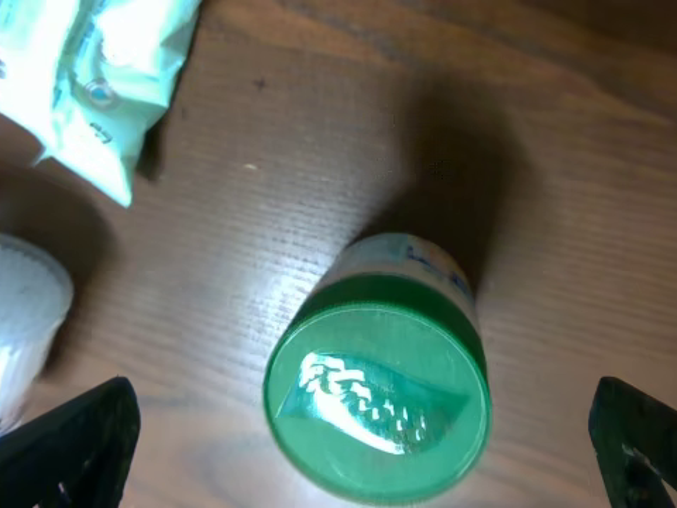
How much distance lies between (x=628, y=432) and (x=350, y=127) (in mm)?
150

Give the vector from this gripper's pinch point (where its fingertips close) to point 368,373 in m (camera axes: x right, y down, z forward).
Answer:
(0.004, -0.002, 0.028)

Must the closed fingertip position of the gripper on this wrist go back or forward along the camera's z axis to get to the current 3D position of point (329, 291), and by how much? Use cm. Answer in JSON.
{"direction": "forward", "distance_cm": 4.1}

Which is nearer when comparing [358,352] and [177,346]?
[358,352]

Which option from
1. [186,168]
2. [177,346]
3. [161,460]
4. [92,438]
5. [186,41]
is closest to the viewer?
[92,438]

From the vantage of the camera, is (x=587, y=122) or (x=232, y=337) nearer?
(x=587, y=122)

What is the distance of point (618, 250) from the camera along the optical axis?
18.2 centimetres

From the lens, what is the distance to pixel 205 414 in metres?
0.248

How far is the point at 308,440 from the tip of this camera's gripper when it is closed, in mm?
43

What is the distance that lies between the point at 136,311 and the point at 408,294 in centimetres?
16.8

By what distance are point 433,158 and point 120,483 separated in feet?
0.500

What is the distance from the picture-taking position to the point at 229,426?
0.247 m

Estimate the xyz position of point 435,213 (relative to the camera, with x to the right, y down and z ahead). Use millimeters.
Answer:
(41, -17, 194)

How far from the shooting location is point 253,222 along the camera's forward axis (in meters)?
0.213

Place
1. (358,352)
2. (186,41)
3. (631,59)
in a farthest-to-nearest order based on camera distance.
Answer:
(186,41), (631,59), (358,352)

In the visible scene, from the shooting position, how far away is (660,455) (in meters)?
0.068

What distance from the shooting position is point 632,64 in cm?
16.4

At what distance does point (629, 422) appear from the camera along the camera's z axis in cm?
7.6

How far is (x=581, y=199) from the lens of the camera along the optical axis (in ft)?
0.590

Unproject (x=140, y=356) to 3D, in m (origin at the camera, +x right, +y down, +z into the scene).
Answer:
(-0.105, 0.054, 0.246)

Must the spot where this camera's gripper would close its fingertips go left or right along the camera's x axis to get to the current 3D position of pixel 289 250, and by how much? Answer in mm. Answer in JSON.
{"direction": "left", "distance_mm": 26}

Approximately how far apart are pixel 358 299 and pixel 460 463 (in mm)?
54

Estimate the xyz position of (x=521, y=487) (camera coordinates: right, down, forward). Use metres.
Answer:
(0.090, 0.115, 0.220)

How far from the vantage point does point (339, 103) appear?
0.190 meters

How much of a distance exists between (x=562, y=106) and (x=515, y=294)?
7.9 cm

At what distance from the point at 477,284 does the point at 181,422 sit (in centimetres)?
17.5

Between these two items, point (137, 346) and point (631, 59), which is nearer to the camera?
point (631, 59)
